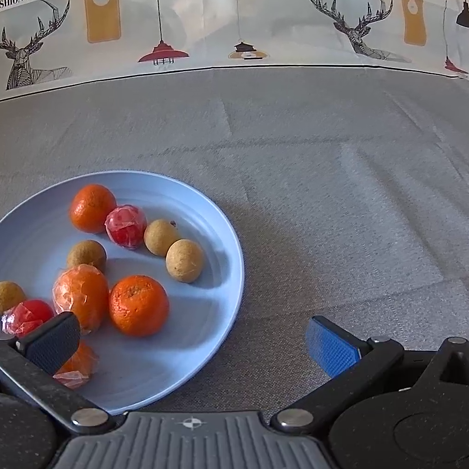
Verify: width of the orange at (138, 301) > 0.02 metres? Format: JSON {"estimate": true}
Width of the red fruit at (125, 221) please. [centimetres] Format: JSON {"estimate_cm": 2.9}
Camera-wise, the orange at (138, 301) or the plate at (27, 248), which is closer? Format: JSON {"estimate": "orange"}
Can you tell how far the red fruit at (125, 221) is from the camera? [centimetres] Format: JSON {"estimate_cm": 24.7}
